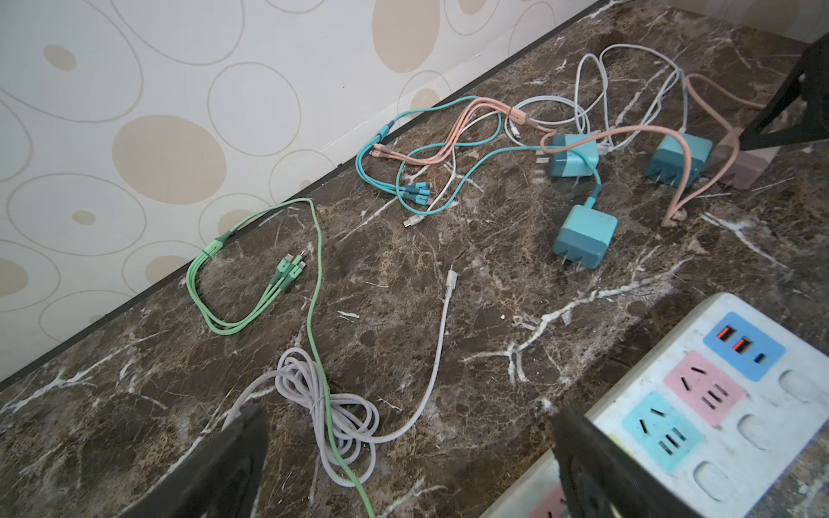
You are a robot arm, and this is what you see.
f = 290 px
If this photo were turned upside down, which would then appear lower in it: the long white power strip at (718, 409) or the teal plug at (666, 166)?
the teal plug
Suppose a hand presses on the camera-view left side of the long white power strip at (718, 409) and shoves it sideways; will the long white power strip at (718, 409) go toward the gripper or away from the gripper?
away from the gripper
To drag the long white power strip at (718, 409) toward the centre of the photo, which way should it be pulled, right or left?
left
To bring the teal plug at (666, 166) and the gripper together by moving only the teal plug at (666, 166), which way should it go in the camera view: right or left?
left
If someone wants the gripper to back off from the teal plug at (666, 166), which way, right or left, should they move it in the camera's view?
left
